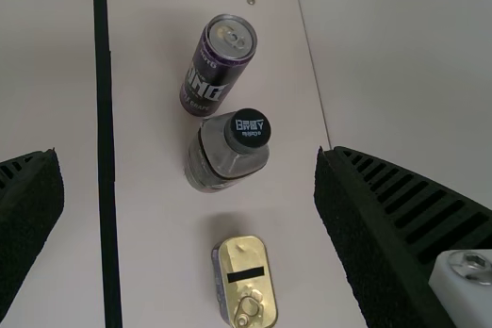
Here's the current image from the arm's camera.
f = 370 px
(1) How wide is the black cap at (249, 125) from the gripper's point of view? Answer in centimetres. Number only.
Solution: 3.9
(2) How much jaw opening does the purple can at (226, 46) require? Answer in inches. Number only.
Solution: 2.0
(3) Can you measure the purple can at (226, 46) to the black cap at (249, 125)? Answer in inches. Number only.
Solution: 3.6
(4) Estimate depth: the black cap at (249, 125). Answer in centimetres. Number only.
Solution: 33.0
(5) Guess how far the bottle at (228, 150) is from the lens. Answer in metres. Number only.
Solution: 0.342
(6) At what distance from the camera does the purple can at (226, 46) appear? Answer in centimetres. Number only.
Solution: 36.8
